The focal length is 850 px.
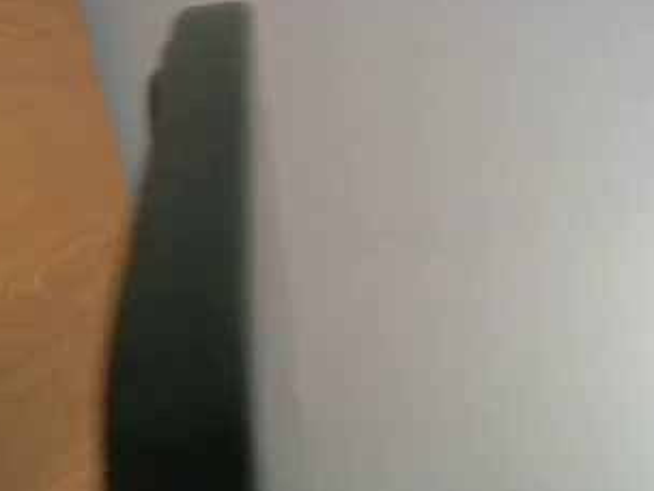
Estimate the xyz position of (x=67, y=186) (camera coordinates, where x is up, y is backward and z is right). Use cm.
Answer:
(4.9, -69.4, -21.6)

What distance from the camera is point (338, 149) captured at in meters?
0.862

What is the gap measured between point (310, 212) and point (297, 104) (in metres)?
0.109

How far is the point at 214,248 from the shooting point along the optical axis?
0.210 feet

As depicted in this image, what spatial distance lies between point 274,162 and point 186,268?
31.91 inches

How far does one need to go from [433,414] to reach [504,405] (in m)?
0.075

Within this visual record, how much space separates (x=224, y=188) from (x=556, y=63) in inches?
32.03

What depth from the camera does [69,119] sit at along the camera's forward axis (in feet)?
2.373

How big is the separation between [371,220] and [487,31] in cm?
21.3

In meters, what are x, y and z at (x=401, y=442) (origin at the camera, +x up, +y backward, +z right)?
(-0.215, -0.915, 0.080)

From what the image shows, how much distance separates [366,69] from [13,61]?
34.8 cm

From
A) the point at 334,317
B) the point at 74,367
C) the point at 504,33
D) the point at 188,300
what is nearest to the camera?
the point at 188,300

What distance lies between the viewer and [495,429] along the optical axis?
905mm

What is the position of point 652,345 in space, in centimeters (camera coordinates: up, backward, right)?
(-10.3, -87.5, 33.1)

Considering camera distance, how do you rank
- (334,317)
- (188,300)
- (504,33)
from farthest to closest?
(334,317) → (504,33) → (188,300)

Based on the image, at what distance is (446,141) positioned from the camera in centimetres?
85.4

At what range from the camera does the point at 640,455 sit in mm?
900

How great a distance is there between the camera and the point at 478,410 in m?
0.903

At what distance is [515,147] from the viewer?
33.48 inches

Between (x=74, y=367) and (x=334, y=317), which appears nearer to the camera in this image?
(x=74, y=367)

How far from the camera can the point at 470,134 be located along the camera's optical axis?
85.2 centimetres

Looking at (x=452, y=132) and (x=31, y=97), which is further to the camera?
(x=452, y=132)

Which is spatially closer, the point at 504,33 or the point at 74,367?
the point at 74,367
